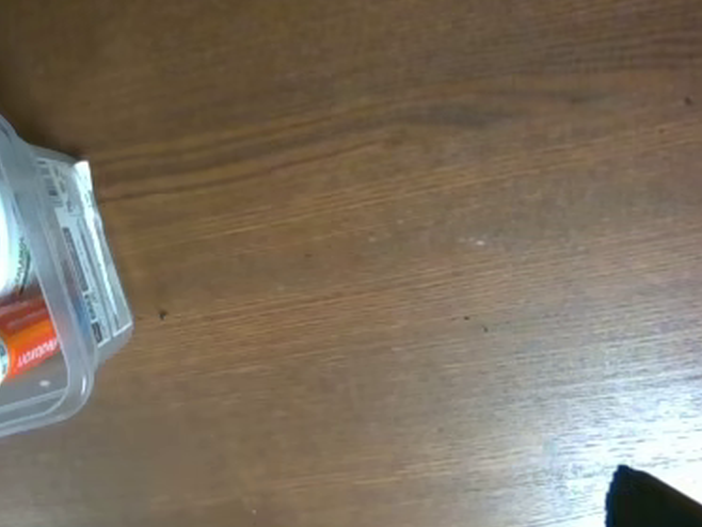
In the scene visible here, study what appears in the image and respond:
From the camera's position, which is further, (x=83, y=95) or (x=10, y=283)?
(x=83, y=95)

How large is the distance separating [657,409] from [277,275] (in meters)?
0.214

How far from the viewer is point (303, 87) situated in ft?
1.061

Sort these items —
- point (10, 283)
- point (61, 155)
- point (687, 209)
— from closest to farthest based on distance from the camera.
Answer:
1. point (10, 283)
2. point (61, 155)
3. point (687, 209)

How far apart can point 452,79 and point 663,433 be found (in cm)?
21.8

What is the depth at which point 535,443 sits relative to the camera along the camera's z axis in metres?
0.345

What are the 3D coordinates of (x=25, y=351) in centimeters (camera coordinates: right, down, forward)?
(-12.7, 3.4, 22.3)

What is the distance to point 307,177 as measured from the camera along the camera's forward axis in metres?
0.328

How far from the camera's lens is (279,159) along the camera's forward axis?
0.327 m

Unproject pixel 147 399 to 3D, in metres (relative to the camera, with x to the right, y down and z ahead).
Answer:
(-0.117, 0.079, 0.338)

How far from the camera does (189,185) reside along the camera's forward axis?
1.071 ft

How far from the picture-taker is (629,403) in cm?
34.4

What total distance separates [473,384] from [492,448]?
0.038 meters

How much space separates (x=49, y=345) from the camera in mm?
241

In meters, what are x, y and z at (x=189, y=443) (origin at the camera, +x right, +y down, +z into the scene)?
(-0.094, 0.104, 0.341)

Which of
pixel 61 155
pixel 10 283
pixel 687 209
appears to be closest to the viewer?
pixel 10 283

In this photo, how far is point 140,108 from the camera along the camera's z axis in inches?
12.67

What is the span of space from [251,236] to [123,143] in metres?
0.087

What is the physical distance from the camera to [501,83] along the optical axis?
32.6cm

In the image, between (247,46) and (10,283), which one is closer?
(10,283)

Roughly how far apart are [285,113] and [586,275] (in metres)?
0.178

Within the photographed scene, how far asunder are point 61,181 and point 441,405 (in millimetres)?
230
